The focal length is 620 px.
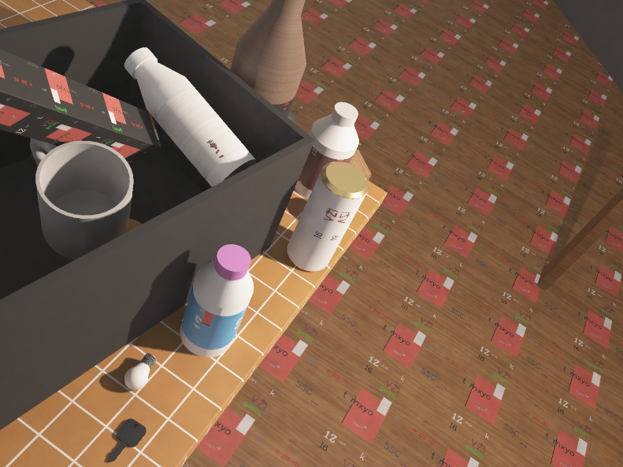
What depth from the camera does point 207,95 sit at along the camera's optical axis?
0.663m

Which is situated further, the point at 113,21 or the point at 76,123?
the point at 113,21

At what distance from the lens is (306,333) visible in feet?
5.997

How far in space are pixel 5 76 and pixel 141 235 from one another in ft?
0.478

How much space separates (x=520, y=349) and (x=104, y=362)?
1.751 metres

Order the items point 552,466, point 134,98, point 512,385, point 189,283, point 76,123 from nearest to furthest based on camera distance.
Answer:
1. point 76,123
2. point 189,283
3. point 134,98
4. point 552,466
5. point 512,385

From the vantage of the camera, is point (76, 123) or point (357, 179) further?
point (357, 179)

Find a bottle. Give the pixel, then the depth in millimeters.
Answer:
(188, 119), 575 millimeters

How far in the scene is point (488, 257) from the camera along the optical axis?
2.306m

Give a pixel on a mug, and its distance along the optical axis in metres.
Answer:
(83, 192), 0.583 metres

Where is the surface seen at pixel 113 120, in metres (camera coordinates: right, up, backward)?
(-0.174, 0.099, -0.539)

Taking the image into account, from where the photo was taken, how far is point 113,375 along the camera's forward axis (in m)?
0.565

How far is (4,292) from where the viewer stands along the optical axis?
58.1cm

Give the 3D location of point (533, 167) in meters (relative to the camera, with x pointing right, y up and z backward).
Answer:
(1.011, 0.301, -2.808)

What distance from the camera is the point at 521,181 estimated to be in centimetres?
270.4

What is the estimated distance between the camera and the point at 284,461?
61.23 inches

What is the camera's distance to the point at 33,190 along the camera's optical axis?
2.187ft

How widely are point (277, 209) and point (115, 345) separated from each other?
0.213m

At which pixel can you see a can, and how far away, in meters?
(327, 215), 0.646 meters

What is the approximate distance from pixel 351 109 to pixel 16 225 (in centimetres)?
39.2
